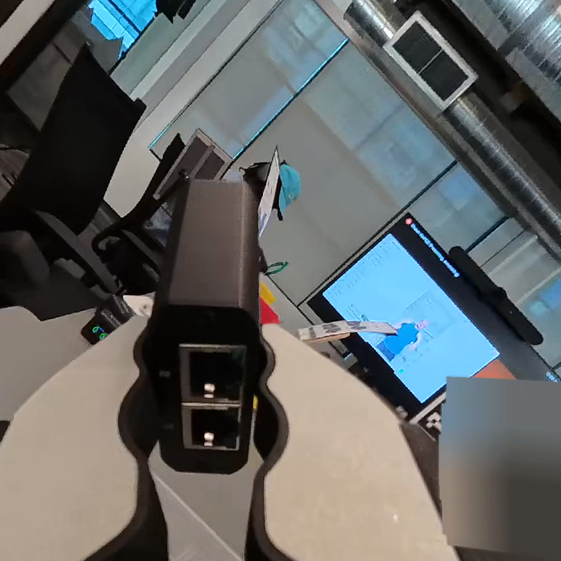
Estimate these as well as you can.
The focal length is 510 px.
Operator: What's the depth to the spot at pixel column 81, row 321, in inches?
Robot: It's roughly 37.3 inches from the lens.
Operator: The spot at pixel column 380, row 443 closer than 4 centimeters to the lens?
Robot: no
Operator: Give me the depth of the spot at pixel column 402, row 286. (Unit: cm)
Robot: 398.5 centimeters or so.
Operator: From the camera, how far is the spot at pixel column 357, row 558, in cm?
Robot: It's about 6.6 centimeters away.
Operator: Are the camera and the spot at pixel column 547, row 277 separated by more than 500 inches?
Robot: no
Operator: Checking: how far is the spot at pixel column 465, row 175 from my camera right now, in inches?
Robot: That's 213.7 inches.
